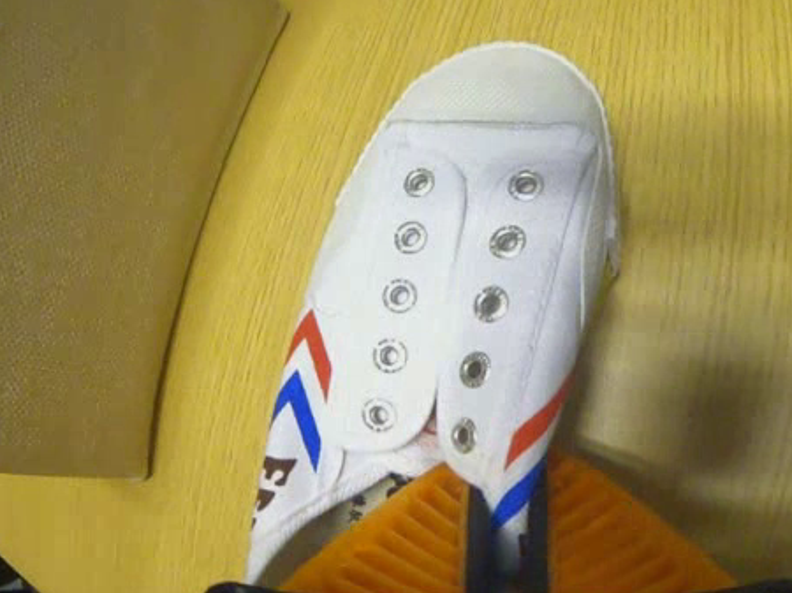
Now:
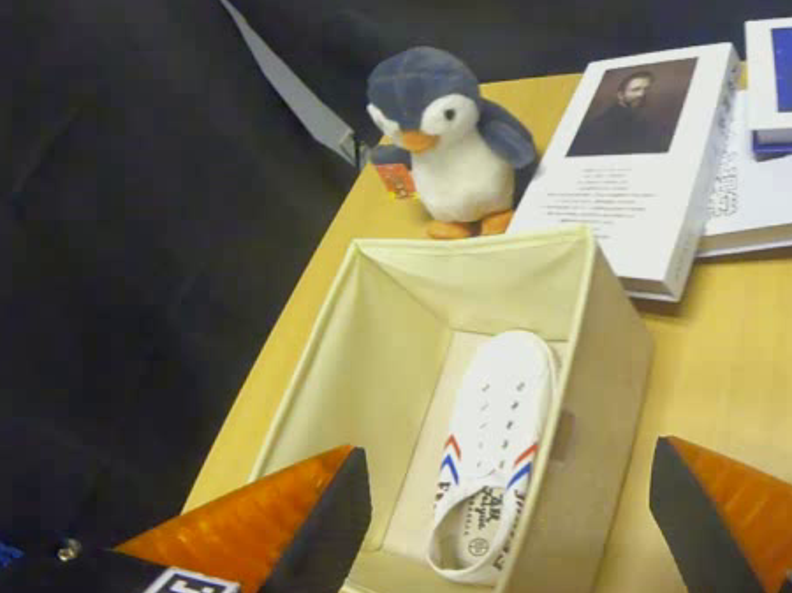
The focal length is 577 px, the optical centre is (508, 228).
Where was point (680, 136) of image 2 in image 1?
out of view
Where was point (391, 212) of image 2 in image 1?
out of view
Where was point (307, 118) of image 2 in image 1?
out of view
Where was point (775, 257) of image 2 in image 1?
out of view
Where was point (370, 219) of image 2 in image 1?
out of view
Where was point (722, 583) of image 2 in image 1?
on the gripper
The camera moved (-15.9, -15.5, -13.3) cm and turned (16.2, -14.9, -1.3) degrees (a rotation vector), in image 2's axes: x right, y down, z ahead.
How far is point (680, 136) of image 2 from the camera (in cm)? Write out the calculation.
Match in image 1: out of view, so can't triangulate
Depth by eye ≈ 47.9 cm
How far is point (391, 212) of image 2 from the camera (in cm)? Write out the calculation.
Match in image 1: out of view, so can't triangulate
Depth by eye ≈ 75.9 cm
